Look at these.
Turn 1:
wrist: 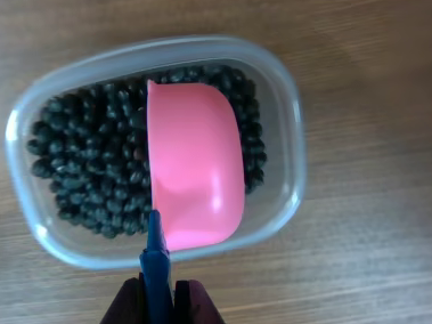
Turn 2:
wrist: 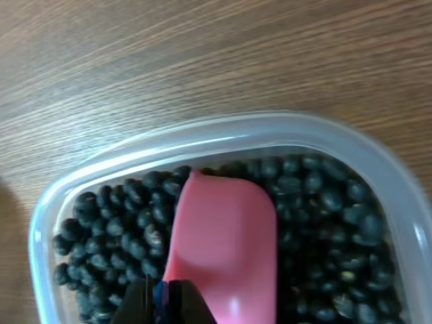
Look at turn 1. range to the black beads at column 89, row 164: 19.8cm
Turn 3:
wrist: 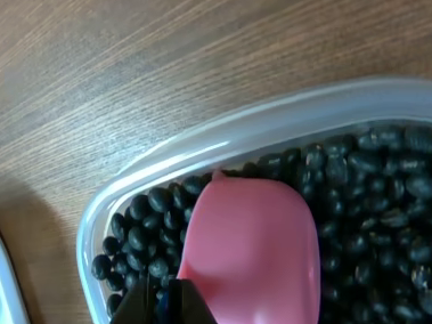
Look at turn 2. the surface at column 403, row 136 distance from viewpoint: 17.0cm
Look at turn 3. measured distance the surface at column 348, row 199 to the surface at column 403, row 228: 2.1cm
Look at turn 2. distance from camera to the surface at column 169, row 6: 21.1cm
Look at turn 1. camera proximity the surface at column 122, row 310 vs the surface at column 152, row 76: the surface at column 122, row 310
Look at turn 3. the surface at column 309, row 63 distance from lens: 17.2cm
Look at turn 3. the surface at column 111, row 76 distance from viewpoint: 22.3cm
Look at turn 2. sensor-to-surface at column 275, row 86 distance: 19.0cm
